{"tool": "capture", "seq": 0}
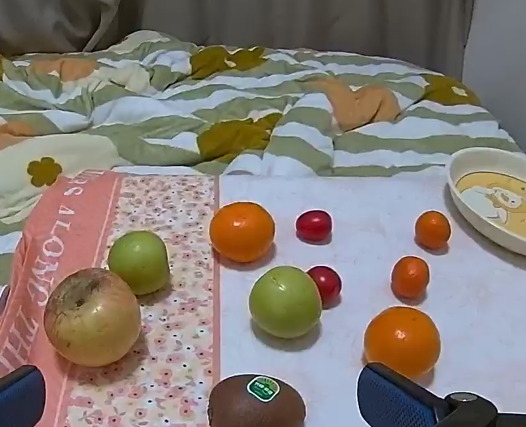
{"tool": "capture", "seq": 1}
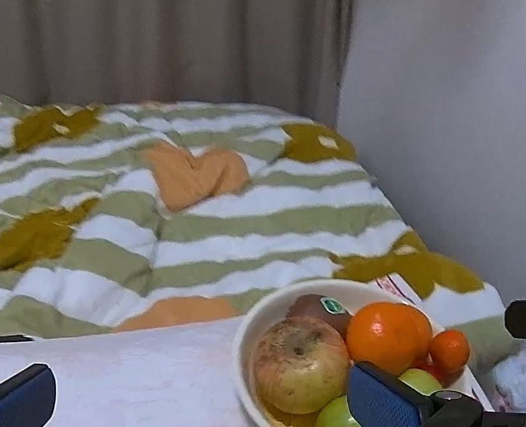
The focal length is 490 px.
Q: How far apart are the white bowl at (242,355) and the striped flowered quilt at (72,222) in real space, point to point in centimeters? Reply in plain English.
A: roughly 52.1 centimeters
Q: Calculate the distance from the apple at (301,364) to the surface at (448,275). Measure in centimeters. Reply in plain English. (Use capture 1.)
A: Roughly 41.7 centimeters in a straight line.
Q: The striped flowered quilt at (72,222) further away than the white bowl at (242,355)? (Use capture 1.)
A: Yes
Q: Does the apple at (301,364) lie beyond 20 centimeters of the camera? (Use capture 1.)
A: Yes
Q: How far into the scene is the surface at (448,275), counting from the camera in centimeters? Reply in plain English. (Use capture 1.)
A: 66.1 centimeters or so.
